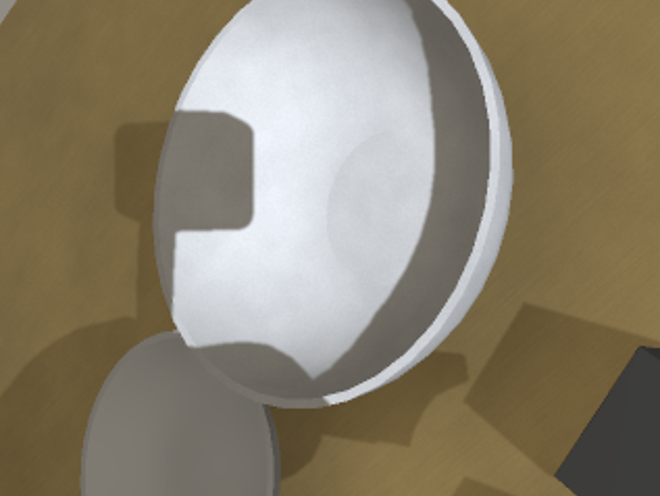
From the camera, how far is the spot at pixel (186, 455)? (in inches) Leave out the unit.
14.8
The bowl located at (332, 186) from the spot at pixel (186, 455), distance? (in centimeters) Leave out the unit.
12.8
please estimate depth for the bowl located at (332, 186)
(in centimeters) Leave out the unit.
34.5
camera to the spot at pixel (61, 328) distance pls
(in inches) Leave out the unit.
17.7
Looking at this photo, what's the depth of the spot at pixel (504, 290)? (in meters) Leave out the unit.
0.294
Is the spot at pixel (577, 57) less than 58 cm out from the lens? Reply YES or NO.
YES
